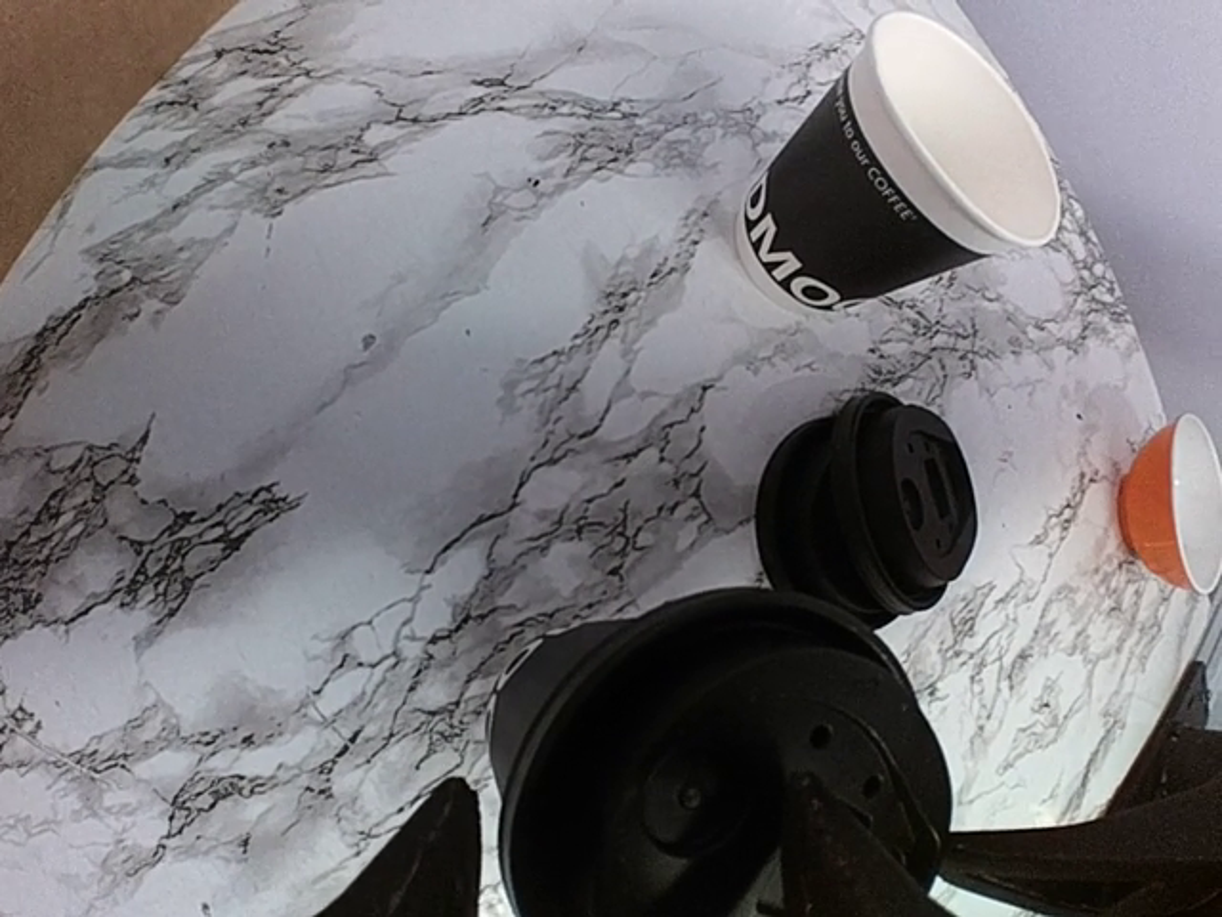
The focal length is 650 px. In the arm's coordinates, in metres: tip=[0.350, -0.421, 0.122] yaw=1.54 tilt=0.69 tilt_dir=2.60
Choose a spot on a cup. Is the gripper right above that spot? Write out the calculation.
Cup: at (913, 176)
Going straight down, the gripper lands at: (628, 806)
Gap right in the image: about 0.095 m
Gap up in the image: about 0.144 m
Image right, in the arm's axes = (cos(yaw), sin(yaw)) = (cos(1.54), sin(1.54)) = (0.031, 1.000)
Image up, in the arm's axes = (-sin(yaw), cos(yaw)) = (-1.000, 0.031)
Move = gap right * image right + gap up * image up = 0.095 * (0.031, 1.000) + 0.144 * (-1.000, 0.031) = (-0.141, 0.099) m
Target = tip + move = (0.350, -0.421) + (-0.141, 0.099) = (0.209, -0.322) m
Distance to move = sqrt((-0.141)^2 + 0.099^2) = 0.172 m
Lined up (within 0.02 m)? 0.172 >= 0.02, so no
